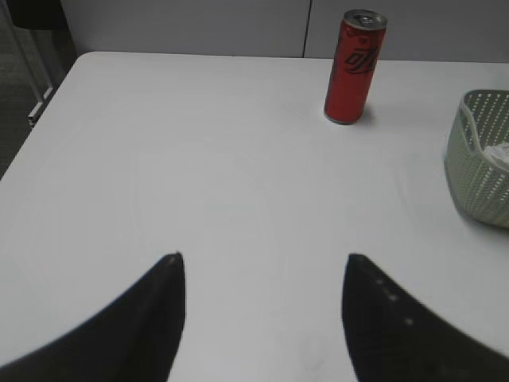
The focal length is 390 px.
(1) Straight-line distance, gripper fingertips to the basket at (478, 181)?
a) 327mm
b) 169mm
c) 1222mm
d) 632mm
Solution: a)
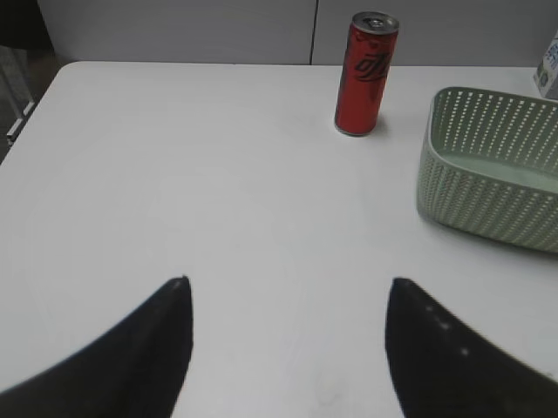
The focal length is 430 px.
(2) Straight-line distance, gripper fingertips to the basket at (516, 193)?
a) 90mm
b) 295mm
c) 163mm
d) 533mm
Solution: b)
